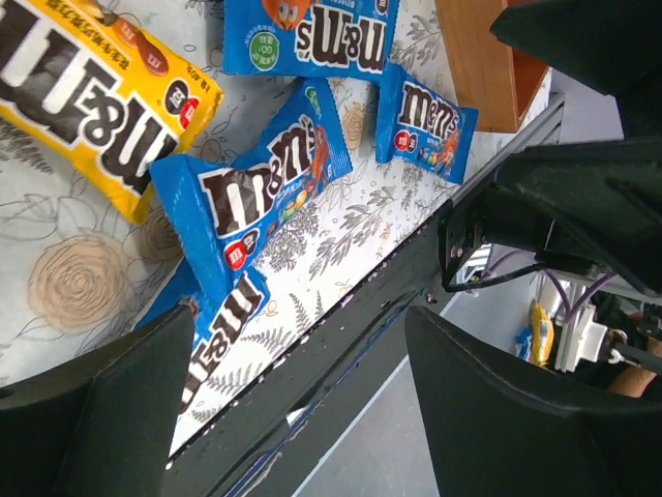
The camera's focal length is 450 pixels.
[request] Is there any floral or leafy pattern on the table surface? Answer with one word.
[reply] Yes
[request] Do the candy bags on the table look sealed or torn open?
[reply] The candy bags on the table look sealed.
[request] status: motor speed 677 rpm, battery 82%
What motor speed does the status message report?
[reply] The status message reports a motor speed of 677 rpm.
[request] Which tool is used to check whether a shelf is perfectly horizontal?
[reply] A spirit level
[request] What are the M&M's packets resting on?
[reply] The M&M's packets are resting on a light tabletop printed with flowers and leaves.
[request] the depth at the blue bag at [254, 192] in mm? A rough figure will do. Answer in JSON.
[reply] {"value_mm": 183}
